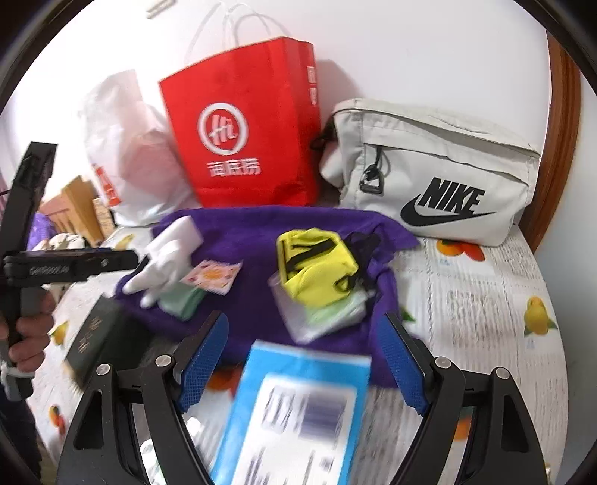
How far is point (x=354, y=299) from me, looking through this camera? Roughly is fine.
About 20 cm.

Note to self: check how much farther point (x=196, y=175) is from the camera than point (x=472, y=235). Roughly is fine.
About 10 cm.

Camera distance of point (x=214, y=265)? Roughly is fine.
About 29 cm.

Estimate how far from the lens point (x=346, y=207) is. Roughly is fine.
About 33 cm.

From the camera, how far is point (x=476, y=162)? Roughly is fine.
About 22 cm.

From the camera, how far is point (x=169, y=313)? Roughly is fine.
About 25 cm.

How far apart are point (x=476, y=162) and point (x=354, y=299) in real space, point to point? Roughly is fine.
About 24 cm.

